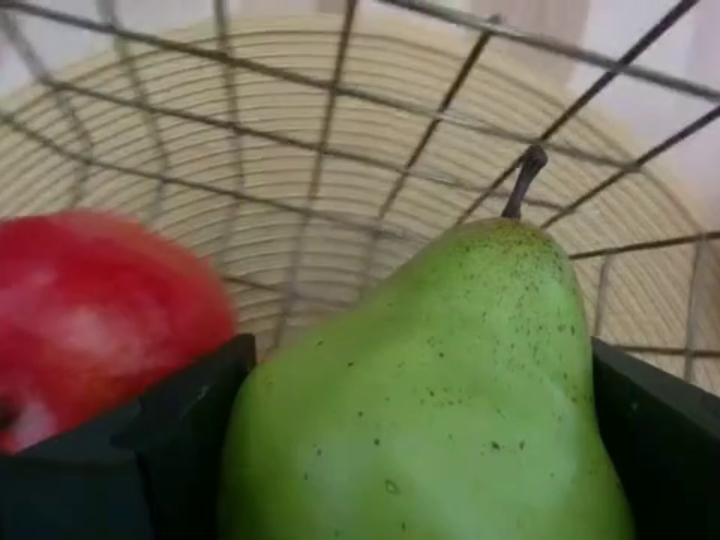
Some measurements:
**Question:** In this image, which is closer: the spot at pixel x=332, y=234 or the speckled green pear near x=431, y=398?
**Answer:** The speckled green pear near x=431, y=398

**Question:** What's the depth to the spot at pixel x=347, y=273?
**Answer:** About 17.4 centimetres

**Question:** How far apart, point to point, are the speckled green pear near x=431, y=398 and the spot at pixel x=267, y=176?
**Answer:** About 13.0 centimetres

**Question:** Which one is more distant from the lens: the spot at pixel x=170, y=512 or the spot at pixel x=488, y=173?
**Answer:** The spot at pixel x=488, y=173

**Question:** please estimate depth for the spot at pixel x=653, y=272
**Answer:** About 18.0 centimetres

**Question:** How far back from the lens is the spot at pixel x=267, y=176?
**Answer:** About 17.7 centimetres

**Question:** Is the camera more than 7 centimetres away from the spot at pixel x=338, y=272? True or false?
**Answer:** True

